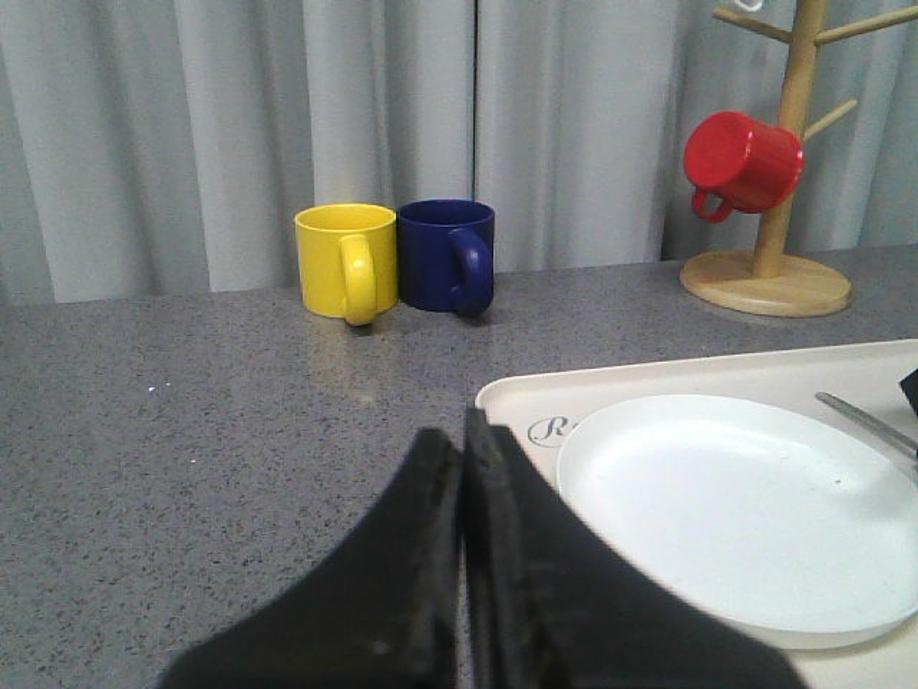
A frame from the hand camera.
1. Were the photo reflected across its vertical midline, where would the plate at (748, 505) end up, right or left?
Left
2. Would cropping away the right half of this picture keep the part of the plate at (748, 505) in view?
No
